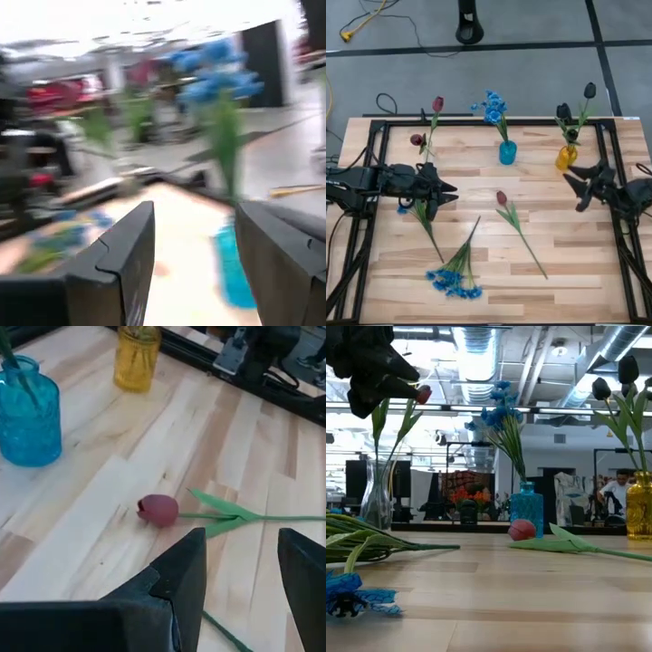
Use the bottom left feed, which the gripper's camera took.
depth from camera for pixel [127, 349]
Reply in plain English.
Pixel [127, 349] sits 46 centimeters from the camera.

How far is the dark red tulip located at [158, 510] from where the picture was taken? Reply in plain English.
Seen from the camera, the dark red tulip located at [158, 510] lies at a depth of 33 centimeters.

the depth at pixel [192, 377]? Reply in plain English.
From where the picture was taken, pixel [192, 377] is about 59 centimeters away.

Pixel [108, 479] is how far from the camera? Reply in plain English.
In this image, the depth of pixel [108, 479] is roughly 37 centimeters.

